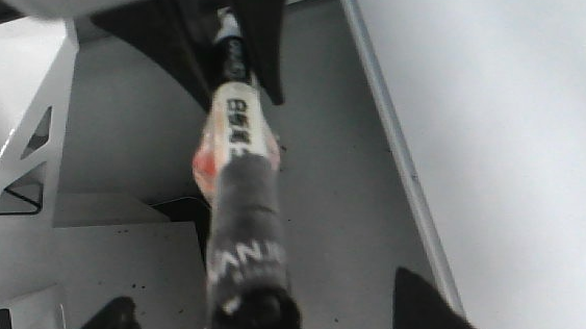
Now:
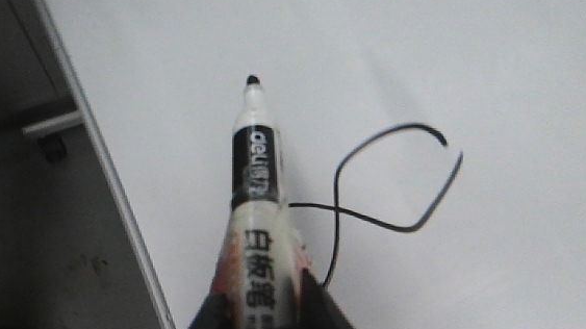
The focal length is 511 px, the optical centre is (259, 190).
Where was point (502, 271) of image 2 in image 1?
out of view
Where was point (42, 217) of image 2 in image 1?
hidden
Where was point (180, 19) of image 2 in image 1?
out of view
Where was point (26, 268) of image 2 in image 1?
hidden
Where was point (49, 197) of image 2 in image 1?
hidden
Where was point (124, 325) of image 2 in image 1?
[298, 210]
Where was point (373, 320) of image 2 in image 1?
out of view
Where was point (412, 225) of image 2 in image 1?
out of view
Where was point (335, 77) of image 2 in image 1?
out of view
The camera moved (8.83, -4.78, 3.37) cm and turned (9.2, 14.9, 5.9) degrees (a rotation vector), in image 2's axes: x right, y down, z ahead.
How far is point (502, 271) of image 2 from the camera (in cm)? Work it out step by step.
Match in image 1: out of view, so can't triangulate
Estimated depth ≈ 21.7 cm
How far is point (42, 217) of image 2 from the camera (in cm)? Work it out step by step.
Match in image 1: hidden, so can't triangulate
Estimated depth ≈ 114.0 cm
